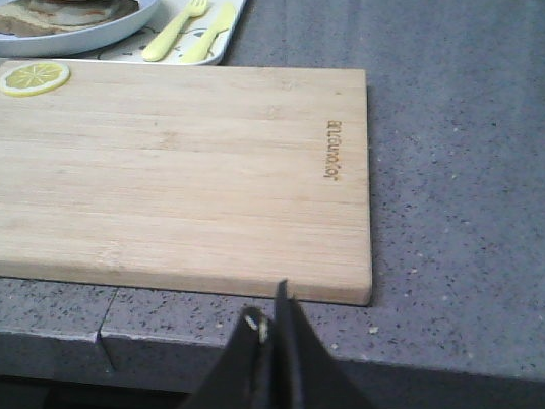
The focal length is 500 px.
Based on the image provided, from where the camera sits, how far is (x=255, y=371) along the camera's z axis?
0.277 feet

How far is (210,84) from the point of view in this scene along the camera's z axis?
1.379ft

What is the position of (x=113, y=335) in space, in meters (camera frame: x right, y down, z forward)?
(-0.082, 0.068, 0.259)

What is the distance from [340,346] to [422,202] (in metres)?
0.12

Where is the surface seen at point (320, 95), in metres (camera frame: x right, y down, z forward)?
(0.039, -0.088, 0.404)

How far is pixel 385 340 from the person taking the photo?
0.25 meters

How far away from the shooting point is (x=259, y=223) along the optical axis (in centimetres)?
29.6

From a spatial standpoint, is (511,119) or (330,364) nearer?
(330,364)

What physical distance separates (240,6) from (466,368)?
0.45 meters

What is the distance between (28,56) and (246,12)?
244 millimetres

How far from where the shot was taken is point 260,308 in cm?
26.9

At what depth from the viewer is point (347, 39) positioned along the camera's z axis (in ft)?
1.72

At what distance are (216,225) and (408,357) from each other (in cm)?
12.7

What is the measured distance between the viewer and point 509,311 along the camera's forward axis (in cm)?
26.6

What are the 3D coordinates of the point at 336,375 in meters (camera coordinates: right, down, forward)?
(0.010, 0.028, 0.082)

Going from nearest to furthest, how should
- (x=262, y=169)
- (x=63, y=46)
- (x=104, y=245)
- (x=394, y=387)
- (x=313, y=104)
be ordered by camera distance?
1. (x=394, y=387)
2. (x=104, y=245)
3. (x=262, y=169)
4. (x=313, y=104)
5. (x=63, y=46)

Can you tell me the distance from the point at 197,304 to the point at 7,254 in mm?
112

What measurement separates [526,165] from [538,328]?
142 millimetres

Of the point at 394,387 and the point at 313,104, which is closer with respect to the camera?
the point at 394,387

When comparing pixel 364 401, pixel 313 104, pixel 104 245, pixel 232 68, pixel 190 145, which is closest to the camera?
pixel 364 401

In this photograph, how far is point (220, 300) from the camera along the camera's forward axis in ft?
0.90

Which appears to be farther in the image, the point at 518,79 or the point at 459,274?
the point at 518,79

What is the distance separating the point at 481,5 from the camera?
1.916 feet
